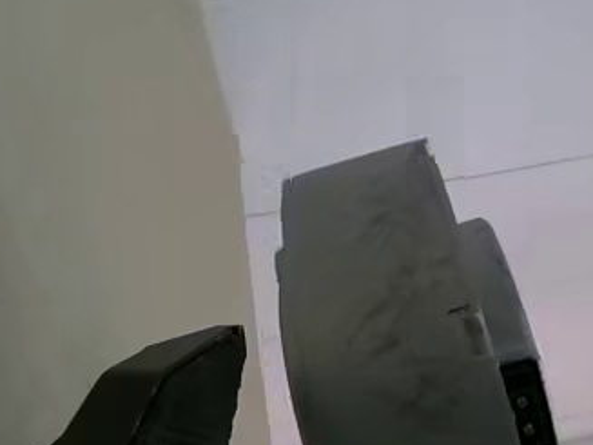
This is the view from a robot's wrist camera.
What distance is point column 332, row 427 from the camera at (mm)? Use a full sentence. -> The distance from the camera to point column 332, row 427 is 91mm.
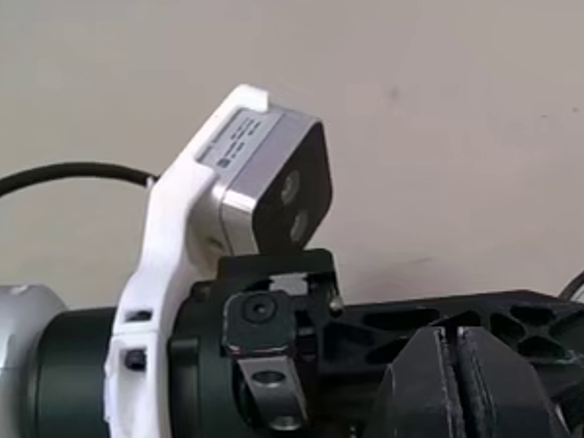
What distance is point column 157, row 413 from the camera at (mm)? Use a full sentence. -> The distance from the camera to point column 157, row 413 is 152mm.
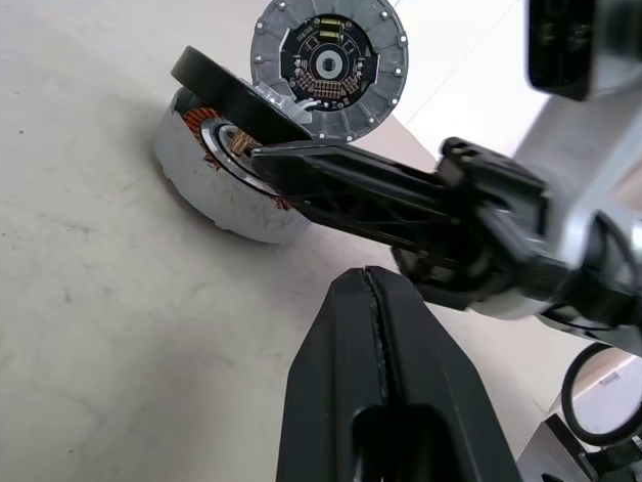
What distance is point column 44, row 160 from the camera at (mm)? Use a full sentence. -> The distance from the camera to point column 44, row 160 is 145mm.
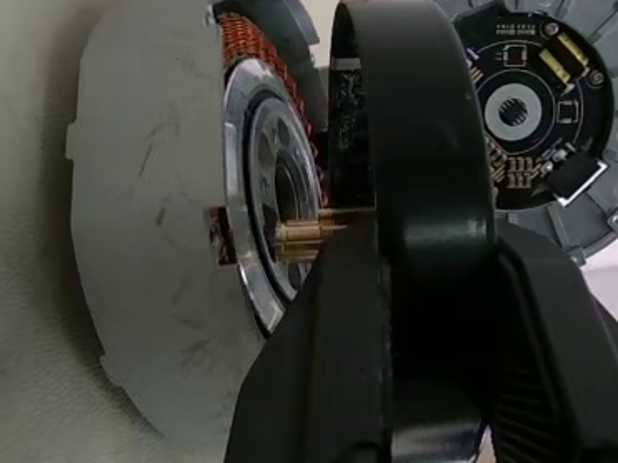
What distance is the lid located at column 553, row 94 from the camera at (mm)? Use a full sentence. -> The distance from the camera to the lid located at column 553, row 94 is 160mm.
